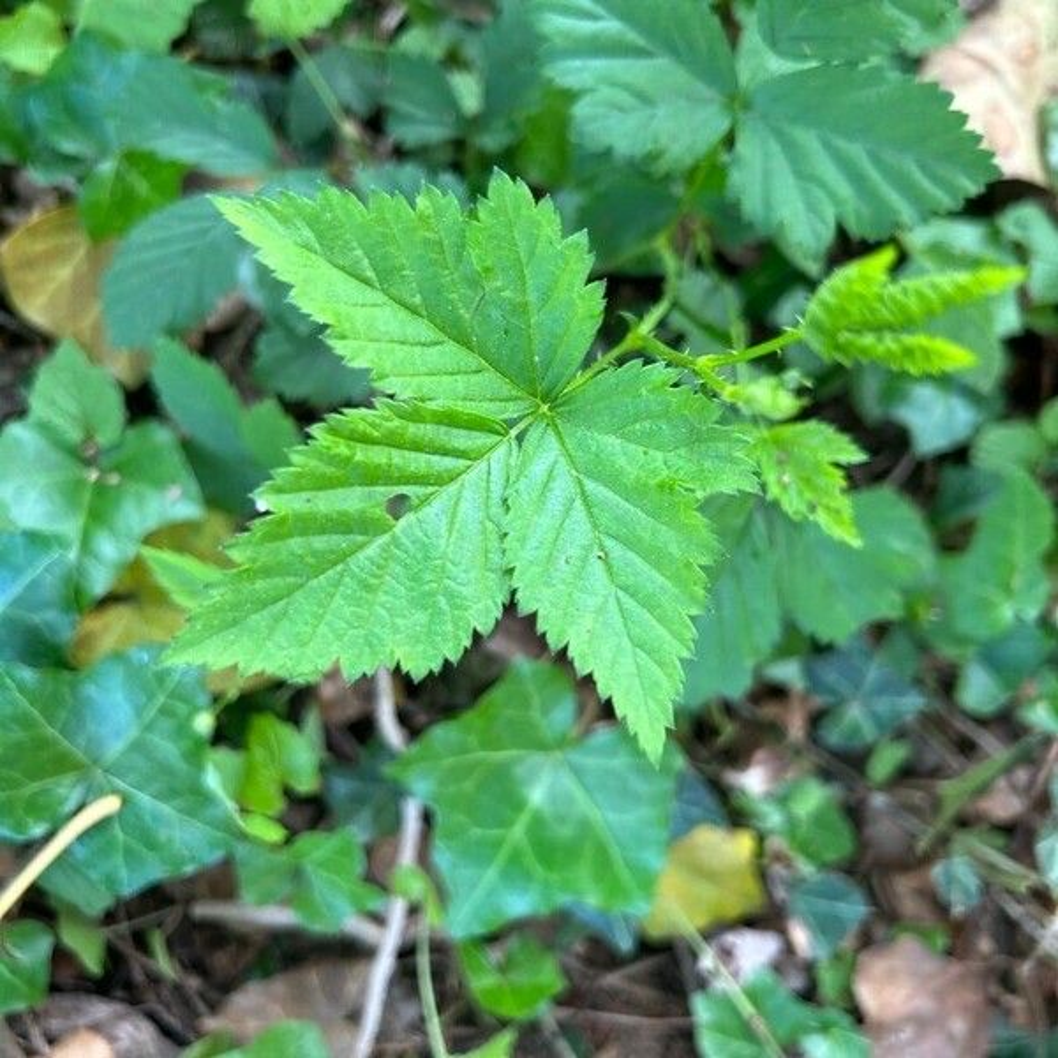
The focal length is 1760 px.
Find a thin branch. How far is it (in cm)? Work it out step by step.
Location: (402, 859)
Opposite edges: (367, 1057), (392, 676)
Size in pixels = sqrt((392 - 367)^2 + (1057 - 676)^2) = 382 px
Actual size ≈ 8.0 cm
Distance = focal length * actual size / size in pixels = 1760 * 8.0 / 382 = 36.9 cm
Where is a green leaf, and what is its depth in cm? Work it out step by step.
Location: (621, 533)
Opposite edges: (625, 367), (646, 752)
Size in pixels = sqrt((646 - 625)^2 + (752 - 367)^2) = 386 px
Actual size ≈ 6.0 cm
Distance = focal length * actual size / size in pixels = 1760 * 6.0 / 386 = 27.4 cm
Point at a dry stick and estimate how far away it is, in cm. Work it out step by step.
Location: (277, 921)
Opposite edges: (191, 908), (381, 933)
Size in pixels = sqrt((381 - 191)^2 + (933 - 908)^2) = 192 px
Actual size ≈ 4.0 cm
Distance = focal length * actual size / size in pixels = 1760 * 4.0 / 192 = 36.7 cm
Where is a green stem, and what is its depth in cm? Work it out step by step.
Location: (429, 990)
Opposite edges: (424, 908), (438, 1057)
Size in pixels = sqrt((438 - 424)^2 + (1057 - 908)^2) = 150 px
Actual size ≈ 3.1 cm
Distance = focal length * actual size / size in pixels = 1760 * 3.1 / 150 = 36.4 cm
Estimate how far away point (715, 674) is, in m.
0.350
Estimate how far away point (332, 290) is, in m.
0.267
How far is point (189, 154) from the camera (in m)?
0.345
